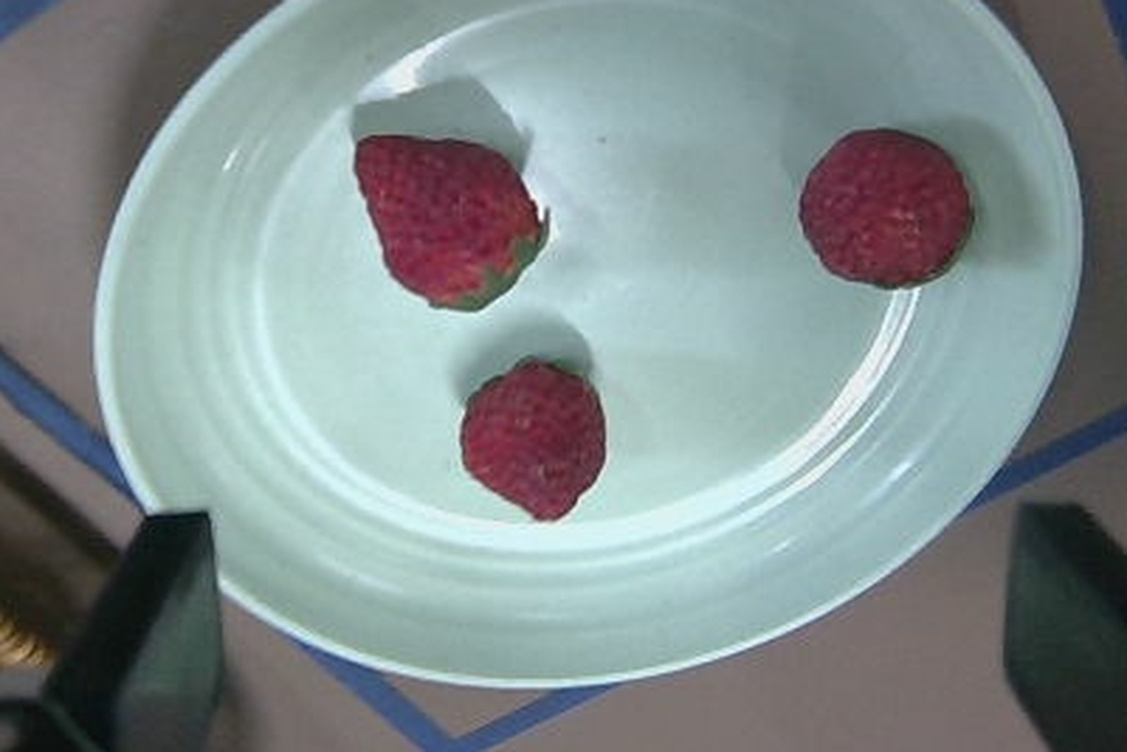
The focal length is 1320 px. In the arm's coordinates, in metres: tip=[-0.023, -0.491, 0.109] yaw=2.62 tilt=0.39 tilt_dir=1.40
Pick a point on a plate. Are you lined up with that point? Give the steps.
Plate: at (666, 46)
Spot straight below the gripper: (503, 110)
Gap right in the picture ~ 0.031 m
Gap up in the picture ~ 0.011 m
Picture right, in the arm's axes = (cos(yaw), sin(yaw)) = (cos(2.62), sin(2.62)) = (-0.867, 0.498)
Picture up, in the arm's axes = (-sin(yaw), cos(yaw)) = (-0.498, -0.867)
Move = gap right * picture right + gap up * picture up = 0.031 * (-0.867, 0.498) + 0.011 * (-0.498, -0.867) = (-0.032, 0.006) m
Target = tip + move = (-0.023, -0.491) + (-0.032, 0.006) = (-0.055, -0.485) m
Distance to move = sqrt((-0.032)**2 + 0.006**2) = 0.033 m
Lined up (within 0.02 m)? 0.033 >= 0.02, so no
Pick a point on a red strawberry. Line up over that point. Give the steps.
Red strawberry: at (883, 201)
Spot straight below the gripper: (503, 110)
Gap right in the picture ~ 0.069 m
Gap up in the picture ~ -0.015 m
Picture right, in the arm's axes = (cos(yaw), sin(yaw)) = (cos(2.62), sin(2.62)) = (-0.867, 0.498)
Picture up, in the arm's axes = (-sin(yaw), cos(yaw)) = (-0.498, -0.867)
Move = gap right * picture right + gap up * picture up = 0.069 * (-0.867, 0.498) + (-0.015) * (-0.498, -0.867) = (-0.052, 0.047) m
Target = tip + move = (-0.023, -0.491) + (-0.052, 0.047) = (-0.075, -0.444) m
Distance to move = sqrt((-0.052)**2 + 0.047**2) = 0.070 m
Lined up before moving (within 0.02 m)? 0.070 >= 0.02, so no
